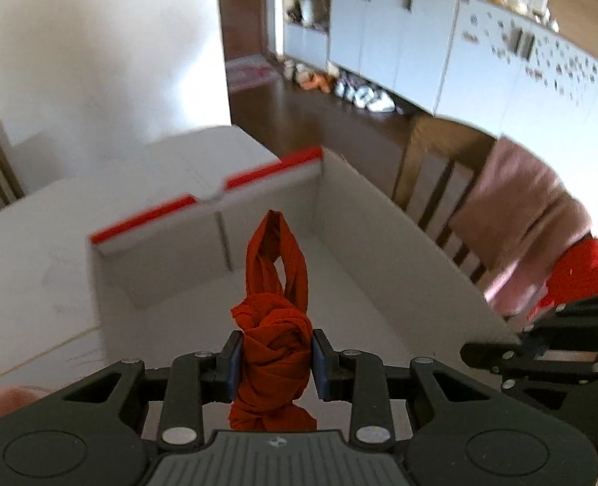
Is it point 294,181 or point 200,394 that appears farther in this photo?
point 294,181

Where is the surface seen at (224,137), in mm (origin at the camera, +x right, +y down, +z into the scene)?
(-112, -161, 475)

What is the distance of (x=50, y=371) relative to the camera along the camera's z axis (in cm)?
23.2

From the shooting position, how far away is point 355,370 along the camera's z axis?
93mm

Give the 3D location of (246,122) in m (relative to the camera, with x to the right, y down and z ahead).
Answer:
(-0.322, -0.761, 1.957)

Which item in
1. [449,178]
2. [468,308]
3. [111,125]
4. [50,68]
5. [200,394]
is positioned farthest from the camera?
[111,125]

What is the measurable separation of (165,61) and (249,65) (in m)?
1.867

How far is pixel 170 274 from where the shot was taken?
26.8 cm

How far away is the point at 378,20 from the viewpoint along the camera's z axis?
1679mm

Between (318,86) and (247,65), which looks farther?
(247,65)

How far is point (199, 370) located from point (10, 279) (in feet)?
1.278

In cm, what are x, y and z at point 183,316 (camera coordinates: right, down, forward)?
(-10.3, 6.6, 27.8)

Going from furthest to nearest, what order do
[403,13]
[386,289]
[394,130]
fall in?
[394,130], [403,13], [386,289]

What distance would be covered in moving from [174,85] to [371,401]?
1244 mm

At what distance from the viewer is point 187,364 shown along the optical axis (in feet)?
0.293

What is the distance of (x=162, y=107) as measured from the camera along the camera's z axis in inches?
42.39

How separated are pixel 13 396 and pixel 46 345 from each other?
81 millimetres

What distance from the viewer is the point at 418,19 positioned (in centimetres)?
145.2

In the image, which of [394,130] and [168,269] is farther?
[394,130]

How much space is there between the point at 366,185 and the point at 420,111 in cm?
195.6

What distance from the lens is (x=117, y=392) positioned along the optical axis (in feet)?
0.222

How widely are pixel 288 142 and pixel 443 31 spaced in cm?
110.4

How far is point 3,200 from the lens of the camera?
2.573 feet
